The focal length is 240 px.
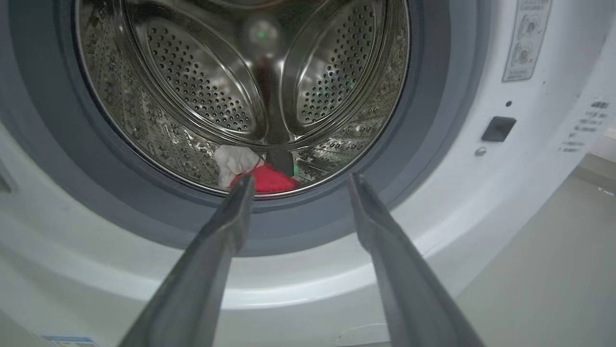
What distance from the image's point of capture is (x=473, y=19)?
0.468ft

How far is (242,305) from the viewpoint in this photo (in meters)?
0.293

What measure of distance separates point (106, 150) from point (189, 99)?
36.4cm

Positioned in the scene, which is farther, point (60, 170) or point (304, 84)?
point (304, 84)

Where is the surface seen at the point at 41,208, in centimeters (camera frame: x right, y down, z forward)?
(-23.5, 3.6, 19.8)

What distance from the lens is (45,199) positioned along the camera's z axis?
19.3 centimetres

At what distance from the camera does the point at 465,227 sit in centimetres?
24.6

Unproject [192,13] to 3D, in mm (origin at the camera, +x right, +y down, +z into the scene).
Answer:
(-218, -294, 442)

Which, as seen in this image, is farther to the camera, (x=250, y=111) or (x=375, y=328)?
(x=250, y=111)

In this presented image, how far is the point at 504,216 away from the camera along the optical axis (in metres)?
0.237

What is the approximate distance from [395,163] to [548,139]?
123mm

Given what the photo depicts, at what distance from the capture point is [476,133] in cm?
19.8

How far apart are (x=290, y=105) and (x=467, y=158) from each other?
42.9 centimetres

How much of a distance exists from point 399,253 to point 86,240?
29.6 cm

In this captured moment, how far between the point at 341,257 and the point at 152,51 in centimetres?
54.1

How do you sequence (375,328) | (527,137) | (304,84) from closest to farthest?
1. (527,137)
2. (375,328)
3. (304,84)

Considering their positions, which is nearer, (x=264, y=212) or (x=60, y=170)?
(x=60, y=170)

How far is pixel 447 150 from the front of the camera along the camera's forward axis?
0.683 ft

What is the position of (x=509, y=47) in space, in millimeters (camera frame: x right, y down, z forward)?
(140, -83, 157)

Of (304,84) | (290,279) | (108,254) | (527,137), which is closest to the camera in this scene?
(527,137)

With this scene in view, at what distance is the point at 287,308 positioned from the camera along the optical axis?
1.000ft

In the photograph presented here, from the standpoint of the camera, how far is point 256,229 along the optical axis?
0.268 m

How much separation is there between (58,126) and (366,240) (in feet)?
0.766
